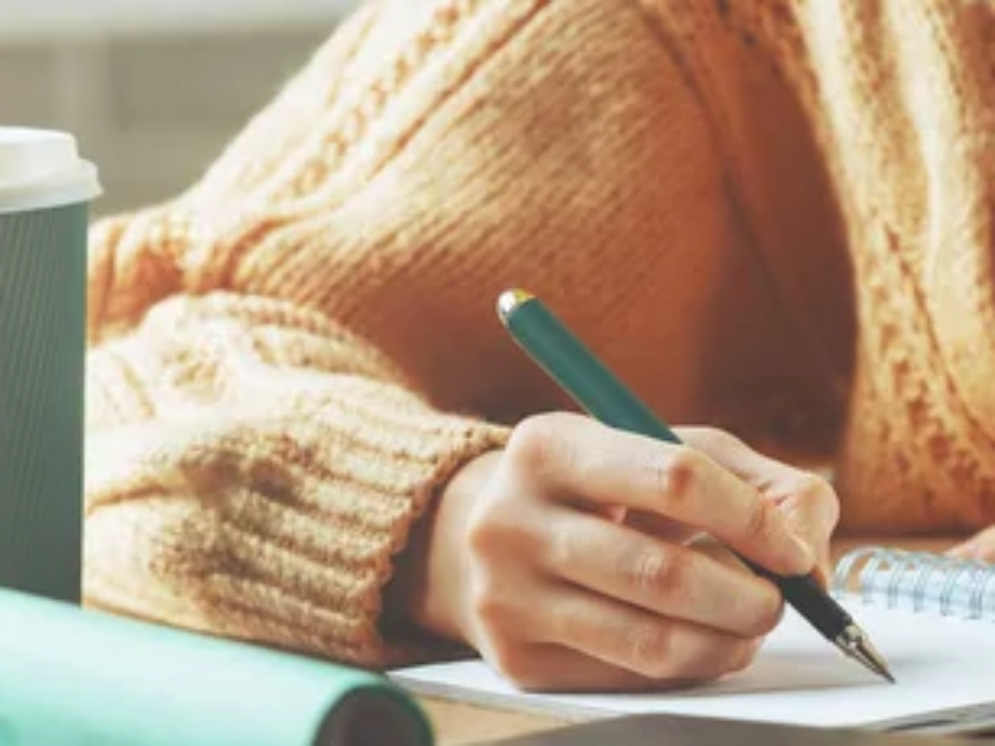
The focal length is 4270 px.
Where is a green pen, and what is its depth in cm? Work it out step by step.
Location: (646, 423)
Edges: (503, 293), (892, 682)
Apparent size = sqrt((892 - 503)**2 + (682 - 293)**2) = 550 px
Real size ~ 13.9 cm
Depth = focal length * real size / apparent size = 4270 * 13.9 / 550 = 107.9 cm
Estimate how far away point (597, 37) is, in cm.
150.2
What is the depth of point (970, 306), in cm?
152.1
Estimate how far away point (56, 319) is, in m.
1.025
